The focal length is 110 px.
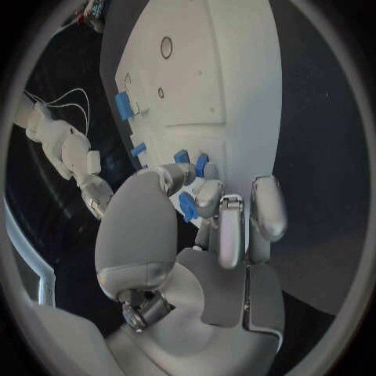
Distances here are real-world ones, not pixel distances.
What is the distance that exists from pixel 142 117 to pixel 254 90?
220mm

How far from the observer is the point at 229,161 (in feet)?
0.366

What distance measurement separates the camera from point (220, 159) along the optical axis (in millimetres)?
115

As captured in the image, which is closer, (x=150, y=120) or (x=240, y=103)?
(x=240, y=103)

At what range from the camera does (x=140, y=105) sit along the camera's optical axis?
16.1 cm

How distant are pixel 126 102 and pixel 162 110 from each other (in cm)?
16.0

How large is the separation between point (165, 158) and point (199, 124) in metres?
0.114

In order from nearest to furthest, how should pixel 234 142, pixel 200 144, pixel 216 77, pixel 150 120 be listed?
1. pixel 216 77
2. pixel 234 142
3. pixel 200 144
4. pixel 150 120

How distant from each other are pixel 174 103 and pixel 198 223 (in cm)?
22.8

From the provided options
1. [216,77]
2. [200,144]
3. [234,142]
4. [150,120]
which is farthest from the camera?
[150,120]

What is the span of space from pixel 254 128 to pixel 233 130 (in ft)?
0.071

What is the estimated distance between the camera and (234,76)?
0.064 meters

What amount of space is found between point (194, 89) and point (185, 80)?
0.047 ft

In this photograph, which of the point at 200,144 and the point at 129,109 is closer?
the point at 200,144

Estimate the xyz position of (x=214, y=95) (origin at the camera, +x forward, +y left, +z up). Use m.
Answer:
(0.080, -0.023, 0.068)

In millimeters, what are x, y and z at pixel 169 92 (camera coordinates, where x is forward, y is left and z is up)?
(113, 25, 97)

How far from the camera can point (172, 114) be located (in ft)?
0.424

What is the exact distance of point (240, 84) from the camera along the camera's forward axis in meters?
0.065

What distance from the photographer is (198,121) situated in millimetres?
108

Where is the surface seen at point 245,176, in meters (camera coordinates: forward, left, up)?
(0.106, -0.061, 0.010)

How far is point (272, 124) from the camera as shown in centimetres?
6.3

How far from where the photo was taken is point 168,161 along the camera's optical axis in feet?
0.682
